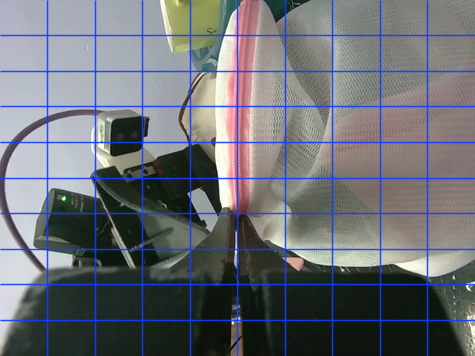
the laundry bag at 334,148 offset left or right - right: 4 centimeters
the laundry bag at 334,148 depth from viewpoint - 13 centimeters
